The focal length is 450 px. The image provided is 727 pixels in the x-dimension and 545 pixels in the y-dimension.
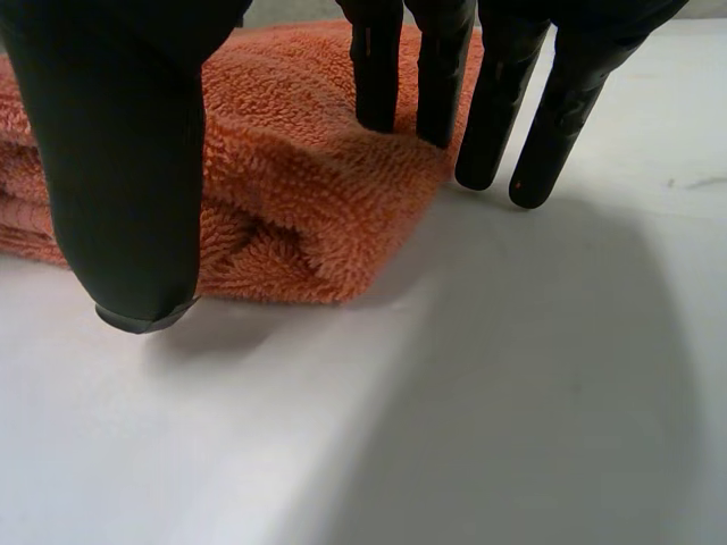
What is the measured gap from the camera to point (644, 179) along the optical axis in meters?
0.164

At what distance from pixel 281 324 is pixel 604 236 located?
0.100 m

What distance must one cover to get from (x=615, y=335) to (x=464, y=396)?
1.56 inches

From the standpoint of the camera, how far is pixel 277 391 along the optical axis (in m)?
0.099

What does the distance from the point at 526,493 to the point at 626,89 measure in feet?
0.883

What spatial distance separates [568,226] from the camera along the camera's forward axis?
142mm

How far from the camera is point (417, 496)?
0.260 ft

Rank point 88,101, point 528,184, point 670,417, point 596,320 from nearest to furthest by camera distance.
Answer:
point 88,101 → point 670,417 → point 596,320 → point 528,184

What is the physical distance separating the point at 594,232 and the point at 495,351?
2.46 inches

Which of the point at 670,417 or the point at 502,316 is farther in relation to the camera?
the point at 502,316

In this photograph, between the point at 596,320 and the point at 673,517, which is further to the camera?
the point at 596,320

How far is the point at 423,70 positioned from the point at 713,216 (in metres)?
0.102

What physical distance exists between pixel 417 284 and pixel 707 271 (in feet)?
0.250

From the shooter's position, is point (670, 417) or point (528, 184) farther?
point (528, 184)

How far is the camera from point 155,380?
10.6 cm

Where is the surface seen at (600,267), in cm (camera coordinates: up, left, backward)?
(0.0, -6.7, -12.3)

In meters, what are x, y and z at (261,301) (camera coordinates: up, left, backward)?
(-0.009, 0.027, -0.123)

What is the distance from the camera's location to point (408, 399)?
0.311 feet

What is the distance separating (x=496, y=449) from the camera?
8.4 centimetres

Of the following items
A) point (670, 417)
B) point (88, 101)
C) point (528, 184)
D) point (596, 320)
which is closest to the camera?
point (88, 101)

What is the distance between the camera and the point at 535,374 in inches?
3.79

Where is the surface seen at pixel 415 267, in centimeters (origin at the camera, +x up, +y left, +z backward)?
(0.0, -1.6, -13.0)

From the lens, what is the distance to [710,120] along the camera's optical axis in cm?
20.6
